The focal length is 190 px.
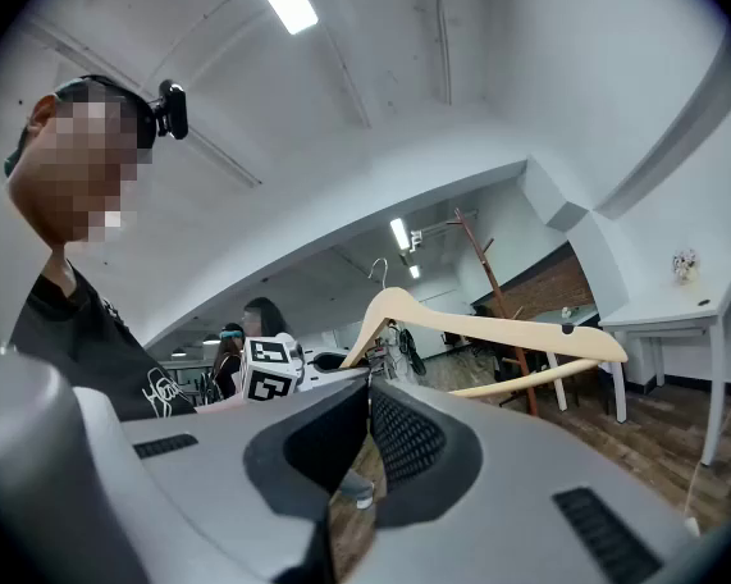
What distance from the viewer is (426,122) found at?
1.46 metres

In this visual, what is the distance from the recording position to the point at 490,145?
1.23 m

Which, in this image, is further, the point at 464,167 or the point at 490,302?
the point at 490,302

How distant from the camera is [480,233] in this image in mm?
3222

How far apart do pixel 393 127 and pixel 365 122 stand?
11.42 inches

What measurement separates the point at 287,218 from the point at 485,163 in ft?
6.20

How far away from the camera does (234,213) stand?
7.090ft

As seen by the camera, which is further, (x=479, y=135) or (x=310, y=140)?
(x=310, y=140)

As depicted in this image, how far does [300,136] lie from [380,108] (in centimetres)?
92.8

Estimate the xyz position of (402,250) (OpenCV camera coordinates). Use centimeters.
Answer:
(75.7, -84.9, 385.0)

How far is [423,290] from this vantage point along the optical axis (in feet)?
19.45

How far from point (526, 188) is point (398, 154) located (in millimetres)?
1228

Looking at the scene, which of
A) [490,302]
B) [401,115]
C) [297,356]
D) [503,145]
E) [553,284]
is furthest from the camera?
[490,302]

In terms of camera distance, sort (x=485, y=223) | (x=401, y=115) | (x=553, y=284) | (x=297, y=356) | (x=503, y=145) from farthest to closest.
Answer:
(x=485, y=223) → (x=553, y=284) → (x=401, y=115) → (x=503, y=145) → (x=297, y=356)

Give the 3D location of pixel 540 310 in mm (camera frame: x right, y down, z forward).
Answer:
(2545, 303, 2228)

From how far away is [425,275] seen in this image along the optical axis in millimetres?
5984

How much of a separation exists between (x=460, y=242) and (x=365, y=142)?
12.566ft

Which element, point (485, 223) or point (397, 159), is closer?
point (397, 159)

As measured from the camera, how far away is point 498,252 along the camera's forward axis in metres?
2.83

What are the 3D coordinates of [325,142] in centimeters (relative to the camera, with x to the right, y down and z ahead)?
(-46.2, -167.1, 182.1)

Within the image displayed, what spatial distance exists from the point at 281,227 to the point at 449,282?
5.31 m

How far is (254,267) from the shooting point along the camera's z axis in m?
1.85

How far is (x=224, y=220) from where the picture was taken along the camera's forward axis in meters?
2.22
